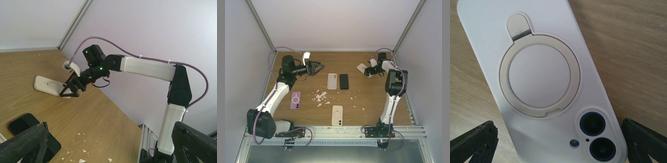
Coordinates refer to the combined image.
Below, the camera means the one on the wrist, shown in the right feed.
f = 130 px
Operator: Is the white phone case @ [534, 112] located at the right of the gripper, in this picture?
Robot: nope
